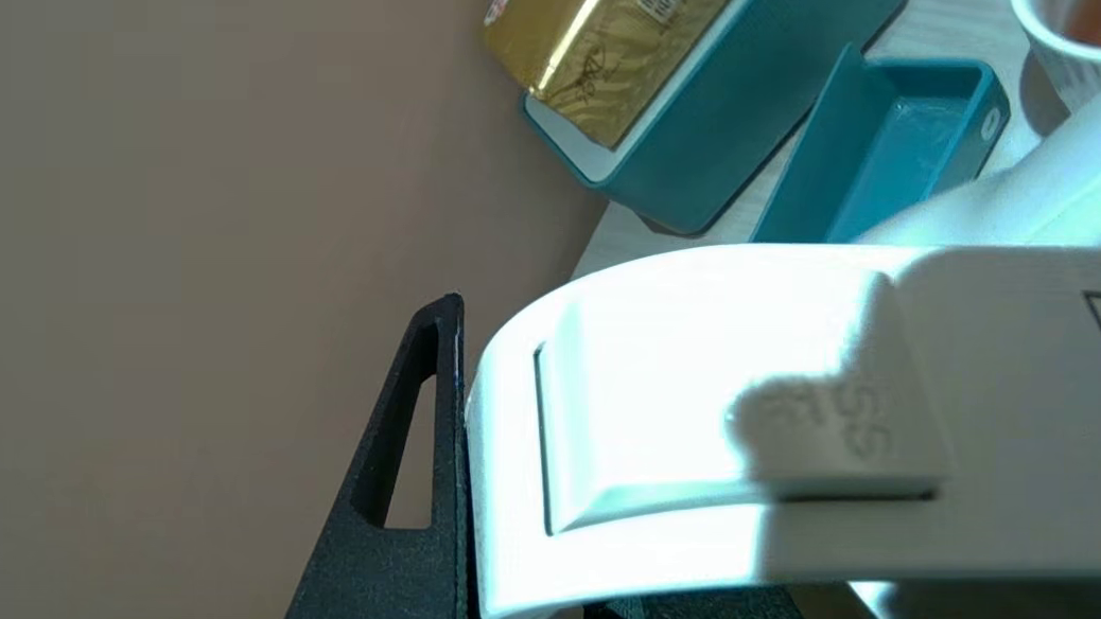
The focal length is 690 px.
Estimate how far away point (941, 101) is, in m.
0.32
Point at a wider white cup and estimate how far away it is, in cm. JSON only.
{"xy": [1082, 66], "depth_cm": 20.7}
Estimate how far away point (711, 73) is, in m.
0.33
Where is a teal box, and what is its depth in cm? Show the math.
Location: (733, 100)
Opposite edges: (583, 180), (904, 1)
Apparent size = sqrt((904 - 583)^2 + (180 - 1)^2) = 368 px
Actual size ≈ 18.1 cm
Distance from the camera = focal length * actual size / apparent size = 690 * 18.1 / 368 = 33.9 cm
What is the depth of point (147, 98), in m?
0.36
